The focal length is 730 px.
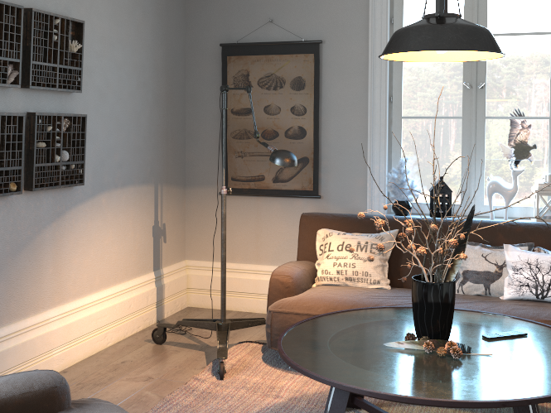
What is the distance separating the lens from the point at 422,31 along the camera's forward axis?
9.02ft

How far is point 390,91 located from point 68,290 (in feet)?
8.33

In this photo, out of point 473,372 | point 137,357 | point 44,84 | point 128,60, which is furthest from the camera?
point 128,60

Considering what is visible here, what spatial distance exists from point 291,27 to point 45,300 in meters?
2.56

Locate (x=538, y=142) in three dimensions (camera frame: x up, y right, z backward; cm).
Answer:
(42, 175, -484)

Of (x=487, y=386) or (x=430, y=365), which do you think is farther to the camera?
(x=430, y=365)

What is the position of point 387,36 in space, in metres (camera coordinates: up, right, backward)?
(1.18, 0.78, -5.05)

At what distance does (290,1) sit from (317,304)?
236 cm

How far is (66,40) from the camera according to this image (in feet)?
13.3

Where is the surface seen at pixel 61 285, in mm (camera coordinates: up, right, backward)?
(-451, -1219, -4251)

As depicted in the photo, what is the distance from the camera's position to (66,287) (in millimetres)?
4298

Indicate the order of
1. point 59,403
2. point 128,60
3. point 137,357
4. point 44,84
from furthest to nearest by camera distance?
point 128,60
point 137,357
point 44,84
point 59,403

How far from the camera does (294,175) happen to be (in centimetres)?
535

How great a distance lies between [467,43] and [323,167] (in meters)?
2.65

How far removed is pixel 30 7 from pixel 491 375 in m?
2.90

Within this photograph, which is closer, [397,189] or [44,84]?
[44,84]

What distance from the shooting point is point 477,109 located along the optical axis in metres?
4.95

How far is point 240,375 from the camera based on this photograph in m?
4.08

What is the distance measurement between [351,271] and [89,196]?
1642 mm

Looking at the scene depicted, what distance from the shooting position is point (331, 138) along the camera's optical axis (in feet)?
17.3

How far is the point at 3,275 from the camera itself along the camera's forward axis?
149 inches

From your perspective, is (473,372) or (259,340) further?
(259,340)

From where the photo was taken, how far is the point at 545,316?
3.73m
